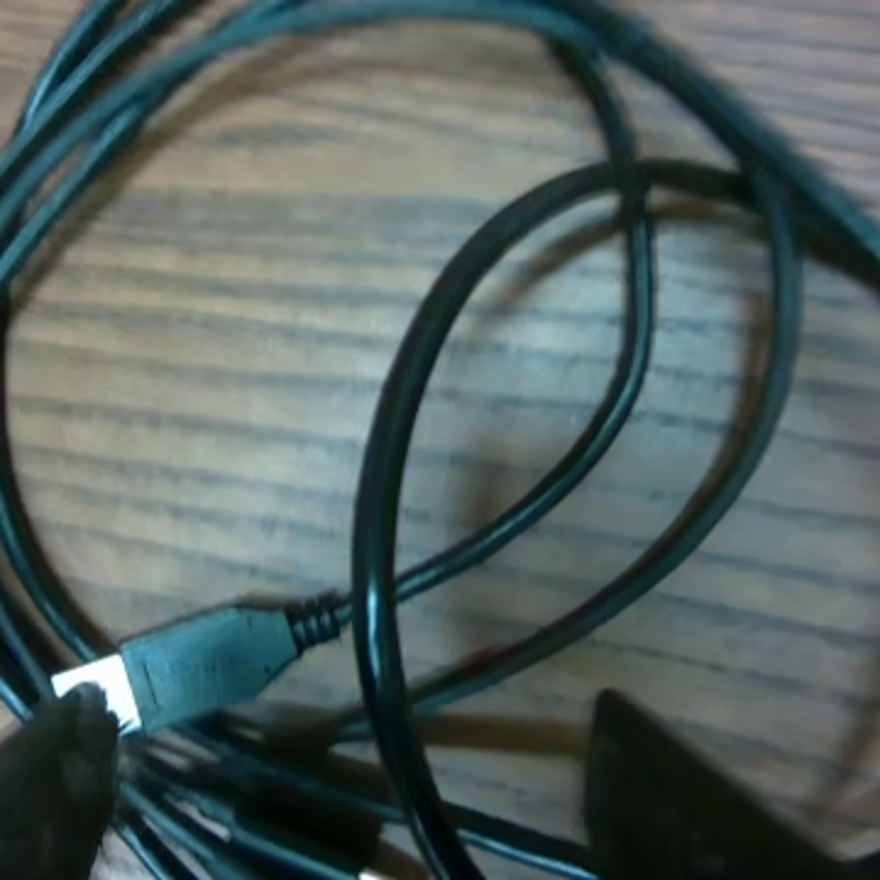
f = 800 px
does the gripper need to shift left to line up with the connector at <194, 668>
(Y/N) Answer: Y
how much further does the gripper need to advance to be level with the connector at <194, 668>
I need it in centimeters. Use a full sentence. Answer: Ignoring sideways offset, the connector at <194, 668> is ahead of the fingertips along the tool axis by 3.4 cm.
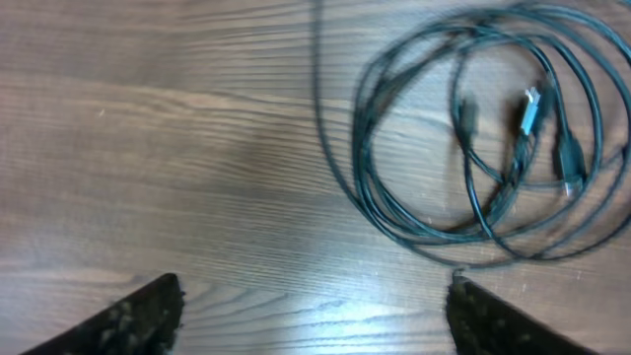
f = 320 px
does the gripper need to shift left to line up with the small plug at <568, 154>
(Y/N) Answer: N
how much further does the gripper need to advance to be level with the small plug at <568, 154>
I need it in centimeters. Use a full sentence. Answer: Ignoring sideways offset, the small plug at <568, 154> is ahead of the fingertips along the tool axis by 14.6 cm.
